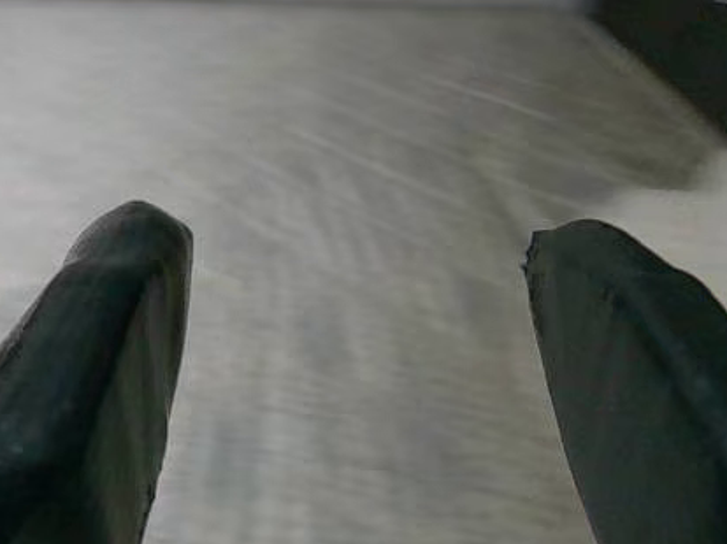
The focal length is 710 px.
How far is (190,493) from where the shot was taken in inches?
19.95

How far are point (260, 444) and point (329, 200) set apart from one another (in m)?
0.33

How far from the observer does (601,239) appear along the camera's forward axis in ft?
0.31

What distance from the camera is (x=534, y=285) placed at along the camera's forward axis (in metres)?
0.11

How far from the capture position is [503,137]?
37.04 inches

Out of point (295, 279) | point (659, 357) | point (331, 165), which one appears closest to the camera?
point (659, 357)

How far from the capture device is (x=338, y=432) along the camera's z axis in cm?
56.0

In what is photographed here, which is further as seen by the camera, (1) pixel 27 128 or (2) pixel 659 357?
(1) pixel 27 128

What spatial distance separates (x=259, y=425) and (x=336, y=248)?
0.768ft

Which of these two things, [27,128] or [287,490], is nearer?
[287,490]

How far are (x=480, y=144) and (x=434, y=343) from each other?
368 millimetres

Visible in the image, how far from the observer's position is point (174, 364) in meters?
0.10

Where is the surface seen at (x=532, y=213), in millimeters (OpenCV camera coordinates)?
(188, -67, 817)

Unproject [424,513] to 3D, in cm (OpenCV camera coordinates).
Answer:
(4.1, 16.6, 51.6)

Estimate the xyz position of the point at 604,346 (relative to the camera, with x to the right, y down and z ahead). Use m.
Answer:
(0.026, 0.008, 0.081)

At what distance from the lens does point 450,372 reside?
62.1 centimetres

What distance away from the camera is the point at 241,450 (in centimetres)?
54.0

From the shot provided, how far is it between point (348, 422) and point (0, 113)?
2.142ft

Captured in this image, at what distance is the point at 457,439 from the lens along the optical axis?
1.866 ft

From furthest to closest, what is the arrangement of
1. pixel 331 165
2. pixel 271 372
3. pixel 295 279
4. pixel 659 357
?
pixel 331 165 > pixel 295 279 > pixel 271 372 > pixel 659 357

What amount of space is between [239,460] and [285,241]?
269 millimetres

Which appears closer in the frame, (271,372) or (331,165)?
(271,372)

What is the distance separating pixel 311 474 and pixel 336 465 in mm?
20
